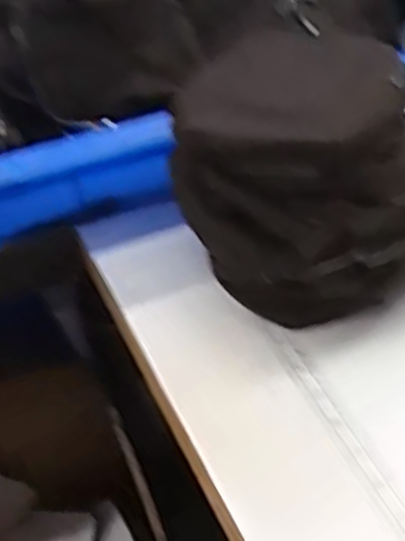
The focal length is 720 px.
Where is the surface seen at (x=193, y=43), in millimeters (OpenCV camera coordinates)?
(-4, -191, 675)

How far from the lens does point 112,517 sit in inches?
33.72

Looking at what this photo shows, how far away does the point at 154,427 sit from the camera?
93.1 cm

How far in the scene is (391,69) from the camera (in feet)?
1.545

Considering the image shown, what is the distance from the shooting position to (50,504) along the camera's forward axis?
858mm

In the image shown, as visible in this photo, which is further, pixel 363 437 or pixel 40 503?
pixel 40 503

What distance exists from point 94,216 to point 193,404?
0.701ft

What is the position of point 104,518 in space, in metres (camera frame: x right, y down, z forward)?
(-0.120, 0.299, 0.854)

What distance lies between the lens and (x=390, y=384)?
1.522 ft

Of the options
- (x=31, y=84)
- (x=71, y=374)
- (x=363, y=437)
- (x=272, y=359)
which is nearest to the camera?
(x=363, y=437)

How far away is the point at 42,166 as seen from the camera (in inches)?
20.85

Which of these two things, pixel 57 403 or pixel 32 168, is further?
pixel 57 403

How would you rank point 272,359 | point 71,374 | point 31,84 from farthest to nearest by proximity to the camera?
point 71,374 > point 31,84 > point 272,359

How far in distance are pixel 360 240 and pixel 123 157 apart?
20.5 centimetres

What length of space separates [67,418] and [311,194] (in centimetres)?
48.2

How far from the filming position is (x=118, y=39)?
2.162 feet

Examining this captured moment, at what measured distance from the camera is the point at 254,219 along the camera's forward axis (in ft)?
1.487

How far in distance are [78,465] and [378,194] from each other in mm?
550

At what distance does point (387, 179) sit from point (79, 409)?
49.2 centimetres

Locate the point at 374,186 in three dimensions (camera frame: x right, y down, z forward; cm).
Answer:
(10.3, -4.9, 43.3)

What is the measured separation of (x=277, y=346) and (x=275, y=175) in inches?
5.00

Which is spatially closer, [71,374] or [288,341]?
[288,341]

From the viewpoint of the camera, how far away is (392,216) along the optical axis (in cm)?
45.2
